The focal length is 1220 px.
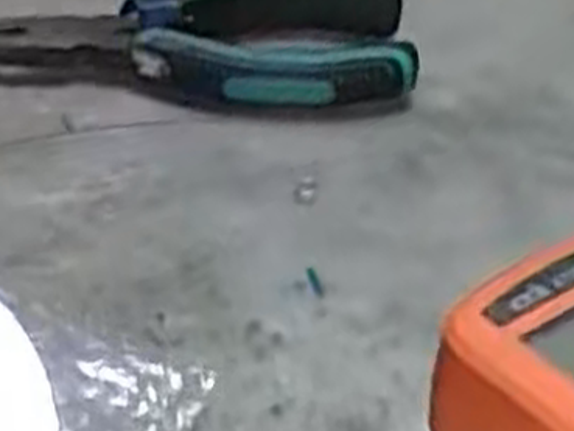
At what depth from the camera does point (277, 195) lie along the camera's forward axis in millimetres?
363

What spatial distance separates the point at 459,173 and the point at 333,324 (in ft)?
0.261

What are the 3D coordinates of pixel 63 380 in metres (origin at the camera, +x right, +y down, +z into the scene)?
(-0.044, 0.032, 0.236)

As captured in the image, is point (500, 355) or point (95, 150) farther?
point (95, 150)

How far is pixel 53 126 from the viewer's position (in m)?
0.374

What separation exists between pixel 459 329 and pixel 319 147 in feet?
0.471

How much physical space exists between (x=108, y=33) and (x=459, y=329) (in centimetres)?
19.0

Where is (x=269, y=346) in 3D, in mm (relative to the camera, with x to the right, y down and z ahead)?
(-4, 33, 314)

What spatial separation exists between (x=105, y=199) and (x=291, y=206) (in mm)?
54

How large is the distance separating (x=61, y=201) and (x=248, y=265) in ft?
0.188

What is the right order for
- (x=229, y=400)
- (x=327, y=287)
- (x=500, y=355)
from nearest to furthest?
1. (x=500, y=355)
2. (x=229, y=400)
3. (x=327, y=287)

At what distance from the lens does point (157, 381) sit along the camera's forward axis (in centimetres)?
24.5

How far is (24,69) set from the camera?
384 millimetres

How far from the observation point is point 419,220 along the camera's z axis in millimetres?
361

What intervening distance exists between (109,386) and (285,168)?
0.145 m

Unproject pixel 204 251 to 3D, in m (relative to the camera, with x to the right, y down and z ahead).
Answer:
(-0.023, 0.010, 0.341)

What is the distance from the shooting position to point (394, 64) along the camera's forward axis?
0.393 metres

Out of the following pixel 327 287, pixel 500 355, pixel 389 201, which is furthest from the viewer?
pixel 389 201

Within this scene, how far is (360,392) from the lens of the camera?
0.994 feet

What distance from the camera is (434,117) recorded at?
1.303 ft

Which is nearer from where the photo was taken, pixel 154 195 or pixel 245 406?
pixel 245 406

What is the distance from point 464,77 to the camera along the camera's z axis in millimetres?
416

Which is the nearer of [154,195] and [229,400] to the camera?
[229,400]
